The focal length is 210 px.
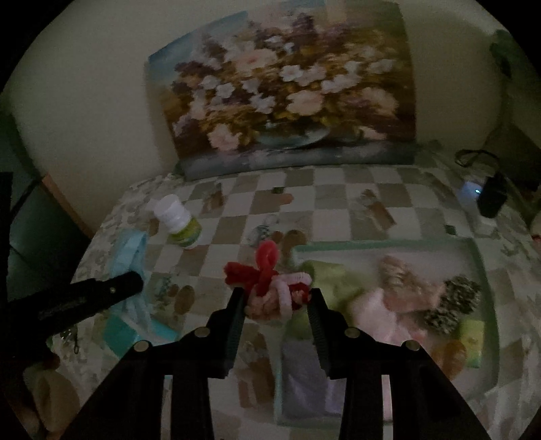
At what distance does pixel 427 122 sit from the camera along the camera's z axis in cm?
36.0

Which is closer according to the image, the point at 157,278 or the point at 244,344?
the point at 244,344

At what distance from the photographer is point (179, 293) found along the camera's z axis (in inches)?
12.84

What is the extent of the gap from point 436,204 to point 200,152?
55.4 centimetres

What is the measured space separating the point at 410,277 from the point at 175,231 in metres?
0.369

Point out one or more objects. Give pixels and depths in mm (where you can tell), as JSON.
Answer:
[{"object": "lilac cloth", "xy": [304, 372], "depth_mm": 184}, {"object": "mask", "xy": [130, 250], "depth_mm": 141}, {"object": "large flower painting", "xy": [287, 102], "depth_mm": 368}, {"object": "dark speckled scrunchie", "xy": [453, 298]}, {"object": "pink cloth", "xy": [375, 311], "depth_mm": 195}, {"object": "blue light", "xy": [478, 191]}]

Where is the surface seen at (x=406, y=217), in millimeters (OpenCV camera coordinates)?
(227, -36, 305)

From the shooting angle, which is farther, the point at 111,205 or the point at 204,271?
the point at 111,205

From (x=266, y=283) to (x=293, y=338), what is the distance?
157 mm

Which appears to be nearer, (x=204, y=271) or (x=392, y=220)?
(x=392, y=220)

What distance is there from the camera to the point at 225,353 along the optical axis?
65 mm

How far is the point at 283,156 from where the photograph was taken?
1.490 ft

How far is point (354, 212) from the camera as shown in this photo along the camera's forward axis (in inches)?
13.34

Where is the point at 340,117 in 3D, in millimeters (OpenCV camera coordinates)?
(139, -252, 366)

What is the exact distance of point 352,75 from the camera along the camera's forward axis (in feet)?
0.982

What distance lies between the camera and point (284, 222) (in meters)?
0.363

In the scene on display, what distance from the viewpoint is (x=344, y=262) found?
11.18 inches

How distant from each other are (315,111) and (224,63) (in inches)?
9.15
